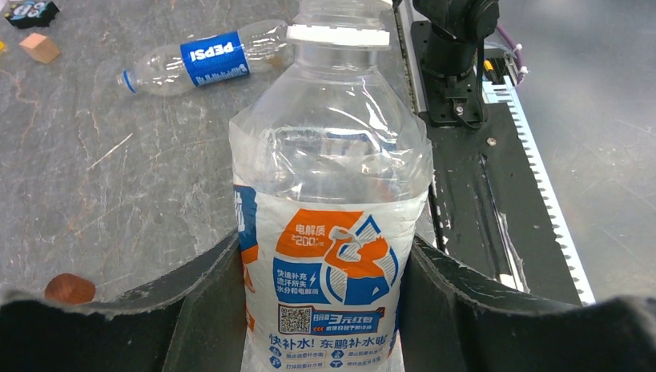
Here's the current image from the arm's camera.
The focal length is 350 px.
If I drew a straight line from the point at column 564, row 10 to the point at column 621, row 127, how long would it be?
A: 6.6 centimeters B: 12.3 centimeters C: 22.9 centimeters
C

Who's closer to the camera, the point at column 529, row 249 or the point at column 621, row 127?
A: the point at column 529, row 249 B: the point at column 621, row 127
A

The point at column 564, row 10 or the point at column 98, row 12, which one's closer?
A: the point at column 98, row 12 B: the point at column 564, row 10
B

Depth reading at the point at column 296, row 41?
A: 9.3 centimeters B: 5.4 centimeters
A

From the point at column 529, row 249, how far is the point at column 114, row 285?
A: 59.3 centimeters B: 41.7 centimeters
B

If I'm looking through this camera, how far away is the point at column 555, row 189?
A: 16.9 centimeters B: 37.0 centimeters
B

From this vantage point, how far off is the point at column 114, row 285?
A: 35.0 centimeters B: 71.9 centimeters
A

Distance between the point at column 555, row 189 and the point at column 98, row 12 please
A: 47.3 centimeters B: 75.5 centimeters
B

